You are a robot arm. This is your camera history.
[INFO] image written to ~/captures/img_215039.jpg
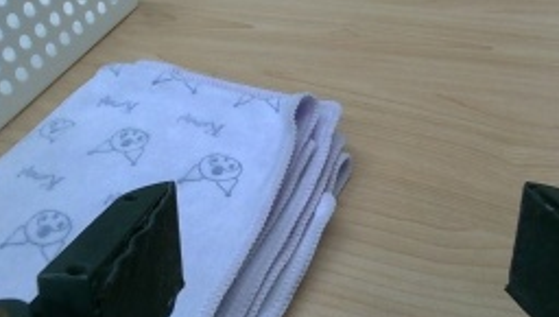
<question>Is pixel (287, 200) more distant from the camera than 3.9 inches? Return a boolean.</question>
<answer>True</answer>
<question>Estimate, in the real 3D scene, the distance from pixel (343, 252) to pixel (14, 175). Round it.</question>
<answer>I get 7 inches.</answer>
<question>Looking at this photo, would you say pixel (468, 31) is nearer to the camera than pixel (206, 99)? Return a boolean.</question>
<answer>False</answer>
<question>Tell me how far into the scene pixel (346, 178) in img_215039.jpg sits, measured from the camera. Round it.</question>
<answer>About 10 inches.</answer>
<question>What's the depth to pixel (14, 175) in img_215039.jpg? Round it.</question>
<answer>Roughly 10 inches from the viewpoint.</answer>
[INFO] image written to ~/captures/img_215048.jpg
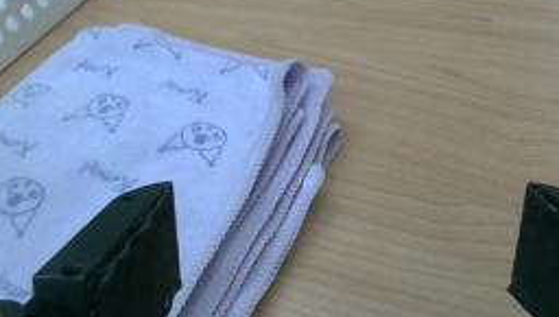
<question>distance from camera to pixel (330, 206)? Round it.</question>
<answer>About 9 inches.</answer>
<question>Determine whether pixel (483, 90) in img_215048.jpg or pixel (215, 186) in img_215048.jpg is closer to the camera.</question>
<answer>Pretty sure it's pixel (215, 186) in img_215048.jpg.</answer>
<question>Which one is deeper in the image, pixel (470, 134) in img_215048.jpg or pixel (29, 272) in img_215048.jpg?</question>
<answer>Pixel (470, 134) in img_215048.jpg.</answer>
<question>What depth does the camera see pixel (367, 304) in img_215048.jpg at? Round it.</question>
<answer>Around 7 inches.</answer>
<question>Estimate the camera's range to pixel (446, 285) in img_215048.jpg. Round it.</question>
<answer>7 inches or so.</answer>
